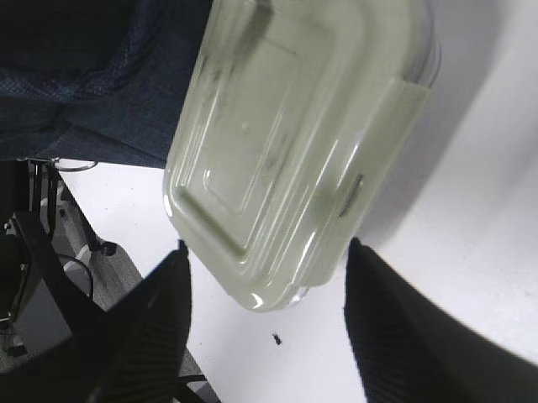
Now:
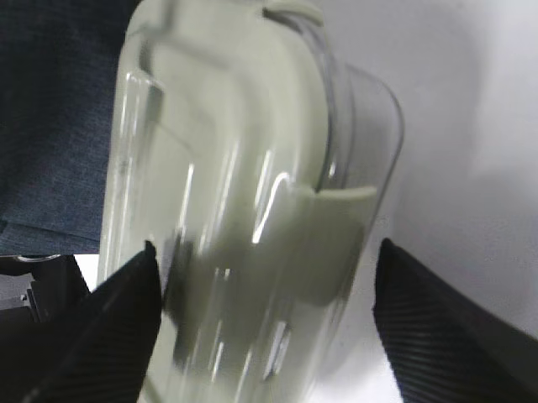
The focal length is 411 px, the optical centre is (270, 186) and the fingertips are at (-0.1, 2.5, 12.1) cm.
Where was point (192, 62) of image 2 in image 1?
out of view
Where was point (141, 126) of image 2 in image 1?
[240, 40]
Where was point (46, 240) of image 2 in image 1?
[99, 145]
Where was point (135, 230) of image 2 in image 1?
[222, 126]
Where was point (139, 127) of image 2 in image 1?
[238, 41]
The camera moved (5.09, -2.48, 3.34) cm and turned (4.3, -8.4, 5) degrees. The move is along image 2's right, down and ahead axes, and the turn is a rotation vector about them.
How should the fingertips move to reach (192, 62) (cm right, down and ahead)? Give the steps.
Match in image 1: out of view, so can't triangulate
Depth ~ 10.5 cm
Right of the camera = (x - centre x) * depth / focal length = (192 - 270) * 10.5 / 411 = -2.0 cm
Down from the camera = (y - centre y) * depth / focal length = (62 - 186) * 10.5 / 411 = -3.2 cm
Offset = (right, down, depth) - fingertips = (-2.0, -3.2, 10.5) - (-0.1, 2.5, 12.1) = (-1.9, -5.7, -1.6) cm
Is that point where the fingertips would close? no
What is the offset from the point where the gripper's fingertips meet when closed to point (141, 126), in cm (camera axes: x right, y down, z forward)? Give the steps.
Match in image 1: (240, 40)
Lens distortion: small
With the camera's turn undone = (240, 40) rotated by (-4.3, 8.4, -5) degrees = (289, 75)
Disparity in x = 289 - 141 = 148 px
Pixels from centre = 289 - 270 = 19 px
Depth = (focal length * move right - pixels from centre * move ahead) / disparity = (411 * 5.09 - 19 * 3.34) / 148 = (2091.99 - 63.46) / 148 = 2028.53 / 148 = 13.7 cm
Right of the camera = (x - centre x) * depth / focal length = (141 - 270) * 13.7 / 411 = -4.3 cm
Down from the camera = (y - centre y) * depth / focal length = (126 - 186) * 13.7 / 411 = -2.0 cm
Offset = (right, down, depth) - fingertips = (-4.3, -2.0, 13.7) - (-0.1, 2.5, 12.1) = (-4.2, -4.5, 1.6) cm
Is that point where the fingertips would close? no
